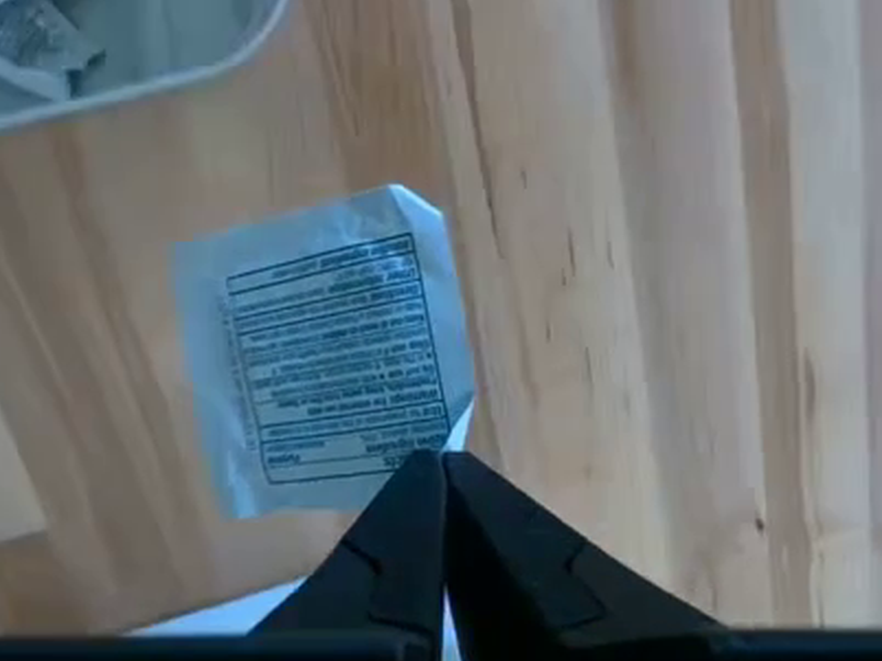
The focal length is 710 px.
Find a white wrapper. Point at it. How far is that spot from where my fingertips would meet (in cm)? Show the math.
Where the fingertips would meet: at (451, 480), depth ~ 10.9 cm
White wrapper: at (328, 345), depth ~ 11.6 cm
Forward = object depth - fingertip depth = 11.6 - 10.9 = 0.7 cm
Right of the fingertips ~ -1.9 cm
Down from the fingertips ~ -2.1 cm
Distance = sqrt(forward**2 + right**2 + down**2) = sqrt(0.7**2 + (-1.9)**2 + (-2.1)**2) = 2.9 cm
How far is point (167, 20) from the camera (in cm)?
20.7
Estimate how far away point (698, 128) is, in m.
0.24
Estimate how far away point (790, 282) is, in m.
0.27
